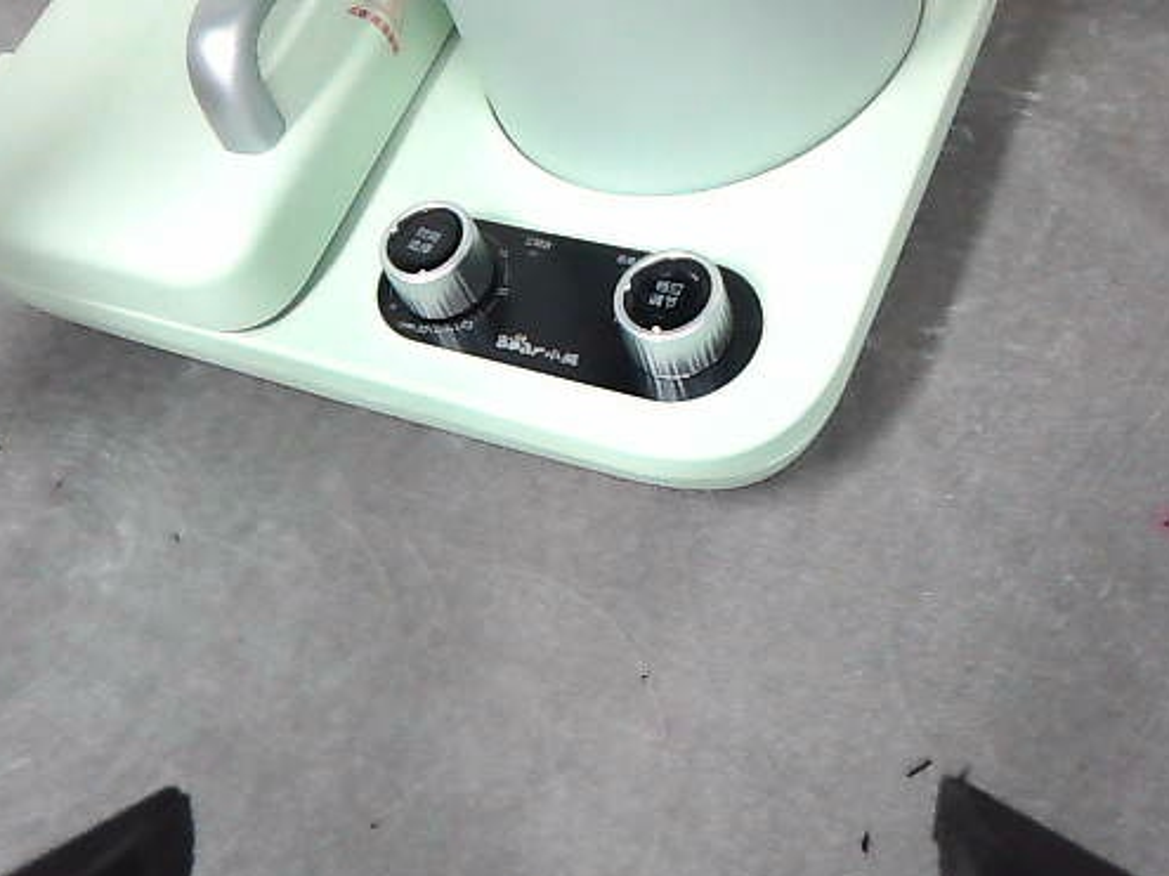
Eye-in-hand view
Q1. Width across the knob at pixel 438,258, please.
[A] 5.2 cm
[B] 13.7 cm
[C] 3.2 cm
[D] 8.5 cm
A1. [C] 3.2 cm

Q2. How far is the knob at pixel 438,258 from me, looking through this camera?
[A] 34.0 cm
[B] 15.5 cm
A2. [A] 34.0 cm

